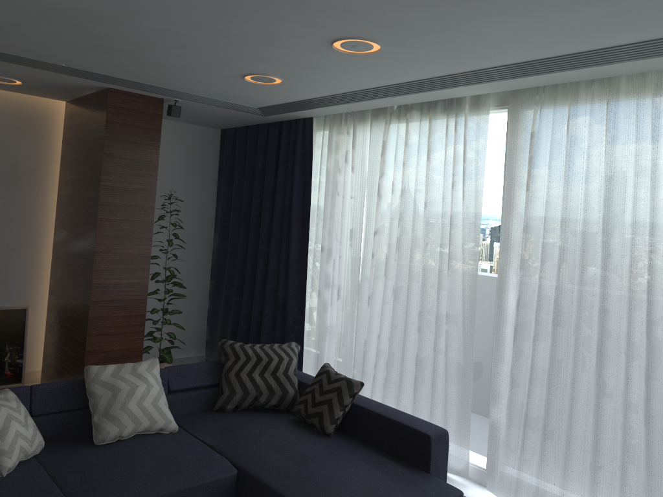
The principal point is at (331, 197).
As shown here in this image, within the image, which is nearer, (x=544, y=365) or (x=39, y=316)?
(x=544, y=365)

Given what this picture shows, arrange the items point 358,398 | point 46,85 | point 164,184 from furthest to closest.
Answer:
point 164,184, point 46,85, point 358,398

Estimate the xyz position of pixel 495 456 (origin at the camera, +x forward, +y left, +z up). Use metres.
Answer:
(3.55, -1.02, -1.61)

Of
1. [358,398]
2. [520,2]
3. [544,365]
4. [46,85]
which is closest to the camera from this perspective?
[520,2]

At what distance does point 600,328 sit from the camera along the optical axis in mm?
3089

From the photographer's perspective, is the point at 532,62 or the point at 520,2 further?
the point at 532,62

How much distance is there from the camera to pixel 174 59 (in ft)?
11.3

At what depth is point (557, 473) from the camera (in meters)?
3.27

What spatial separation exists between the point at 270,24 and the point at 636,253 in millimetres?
2221

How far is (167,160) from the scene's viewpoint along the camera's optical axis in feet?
19.2

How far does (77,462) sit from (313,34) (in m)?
2.50

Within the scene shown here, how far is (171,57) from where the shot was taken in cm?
339

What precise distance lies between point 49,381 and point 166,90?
2.72 m

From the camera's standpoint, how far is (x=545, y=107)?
3471mm

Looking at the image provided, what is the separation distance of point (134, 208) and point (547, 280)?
311 centimetres

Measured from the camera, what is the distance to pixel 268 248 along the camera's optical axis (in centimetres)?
548

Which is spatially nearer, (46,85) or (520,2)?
(520,2)

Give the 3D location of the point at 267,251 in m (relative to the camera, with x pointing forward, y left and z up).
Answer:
(5.47, 0.61, -0.52)

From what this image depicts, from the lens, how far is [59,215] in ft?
16.6

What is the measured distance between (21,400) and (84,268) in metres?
1.46

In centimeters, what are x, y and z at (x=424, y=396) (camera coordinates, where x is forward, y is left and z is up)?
(406, -66, -141)

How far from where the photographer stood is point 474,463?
12.5 ft

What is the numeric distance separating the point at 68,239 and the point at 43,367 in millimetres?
1230
